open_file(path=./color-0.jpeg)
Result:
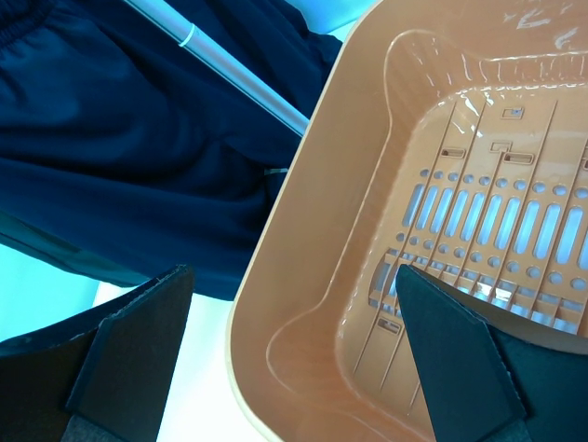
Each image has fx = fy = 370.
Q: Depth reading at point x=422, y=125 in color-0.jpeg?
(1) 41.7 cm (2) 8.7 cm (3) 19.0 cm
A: (1) 41.7 cm
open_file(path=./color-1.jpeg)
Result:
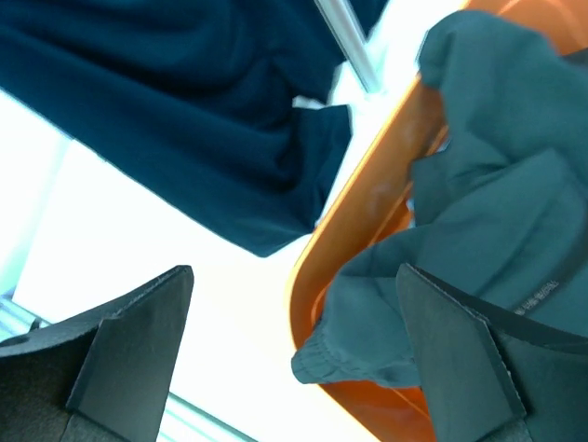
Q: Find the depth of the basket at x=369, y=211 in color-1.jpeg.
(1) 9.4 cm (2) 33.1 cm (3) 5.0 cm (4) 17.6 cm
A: (2) 33.1 cm
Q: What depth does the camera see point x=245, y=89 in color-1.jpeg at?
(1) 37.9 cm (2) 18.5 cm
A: (1) 37.9 cm
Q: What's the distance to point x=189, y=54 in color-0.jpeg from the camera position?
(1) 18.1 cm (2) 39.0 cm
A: (2) 39.0 cm
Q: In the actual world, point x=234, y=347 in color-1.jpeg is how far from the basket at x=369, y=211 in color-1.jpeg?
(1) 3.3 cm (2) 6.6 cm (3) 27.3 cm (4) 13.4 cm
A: (3) 27.3 cm
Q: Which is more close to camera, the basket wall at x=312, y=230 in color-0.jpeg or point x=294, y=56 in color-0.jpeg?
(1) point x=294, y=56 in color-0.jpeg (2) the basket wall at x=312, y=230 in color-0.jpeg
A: (2) the basket wall at x=312, y=230 in color-0.jpeg
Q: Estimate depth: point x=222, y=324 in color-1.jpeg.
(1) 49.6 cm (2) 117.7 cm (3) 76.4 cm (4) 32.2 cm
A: (1) 49.6 cm
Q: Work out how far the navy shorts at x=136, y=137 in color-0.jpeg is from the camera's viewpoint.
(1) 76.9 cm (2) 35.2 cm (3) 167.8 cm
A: (2) 35.2 cm
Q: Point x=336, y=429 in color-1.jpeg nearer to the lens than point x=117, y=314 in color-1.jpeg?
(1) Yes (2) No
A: (2) No
